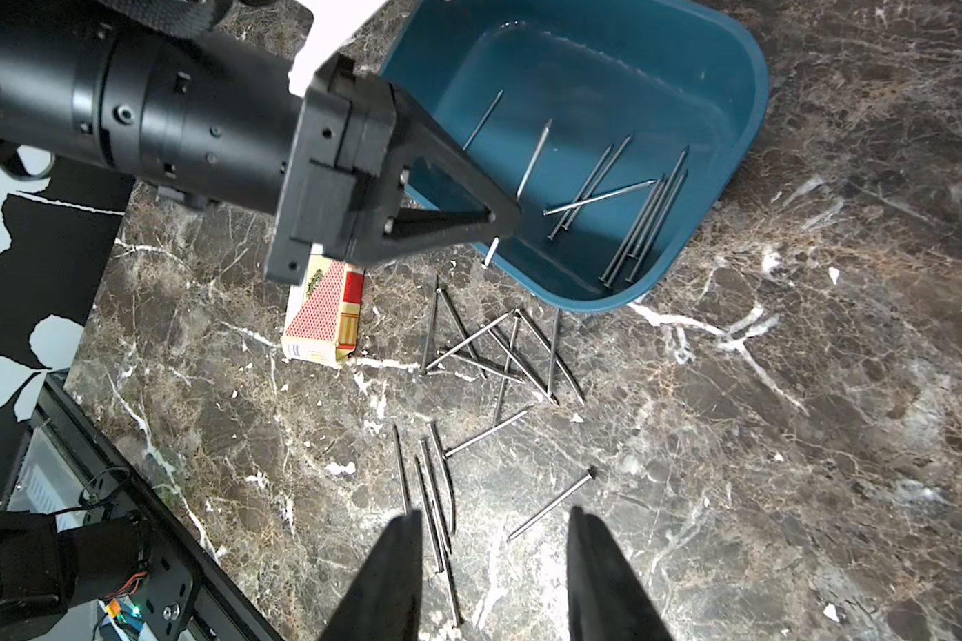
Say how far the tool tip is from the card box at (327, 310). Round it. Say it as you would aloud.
thirty-two centimetres
